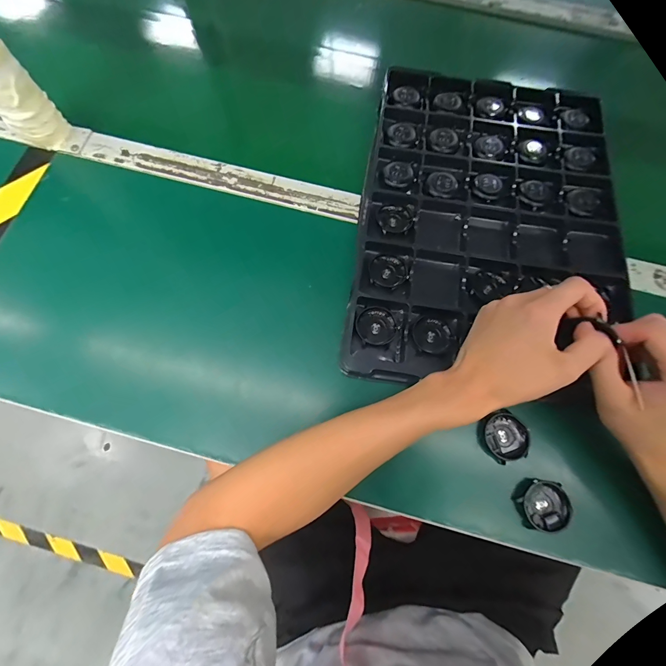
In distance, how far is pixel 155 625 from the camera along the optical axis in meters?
0.185

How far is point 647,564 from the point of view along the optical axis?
1.008 feet

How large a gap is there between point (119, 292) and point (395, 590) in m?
0.936

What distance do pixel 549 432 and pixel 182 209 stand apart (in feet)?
2.922

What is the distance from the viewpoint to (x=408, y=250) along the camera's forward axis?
0.378 meters

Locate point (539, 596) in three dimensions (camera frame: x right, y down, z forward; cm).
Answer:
(32.0, 40.8, 50.4)

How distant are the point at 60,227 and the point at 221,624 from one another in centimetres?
94.9

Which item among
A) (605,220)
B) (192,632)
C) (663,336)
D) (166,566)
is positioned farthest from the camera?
(605,220)

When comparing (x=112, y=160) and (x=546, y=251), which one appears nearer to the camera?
(x=546, y=251)

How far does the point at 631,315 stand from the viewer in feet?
1.269

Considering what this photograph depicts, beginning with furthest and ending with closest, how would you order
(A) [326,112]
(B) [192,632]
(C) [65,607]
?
(C) [65,607] → (A) [326,112] → (B) [192,632]

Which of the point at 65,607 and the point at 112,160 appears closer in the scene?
the point at 112,160

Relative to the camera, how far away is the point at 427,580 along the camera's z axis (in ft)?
1.589

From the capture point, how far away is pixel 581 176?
1.364ft

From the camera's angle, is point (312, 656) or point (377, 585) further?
point (377, 585)

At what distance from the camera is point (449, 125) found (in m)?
0.454

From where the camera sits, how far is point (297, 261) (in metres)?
0.827

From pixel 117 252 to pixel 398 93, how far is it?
78.1cm

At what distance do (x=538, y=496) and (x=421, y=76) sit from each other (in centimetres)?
56.3

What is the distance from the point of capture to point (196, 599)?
0.644 feet

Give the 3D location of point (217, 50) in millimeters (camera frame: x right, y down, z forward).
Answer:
(-259, -634, 729)

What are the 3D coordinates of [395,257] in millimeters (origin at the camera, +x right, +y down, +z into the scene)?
(73, -88, 379)

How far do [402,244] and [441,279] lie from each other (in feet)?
0.200
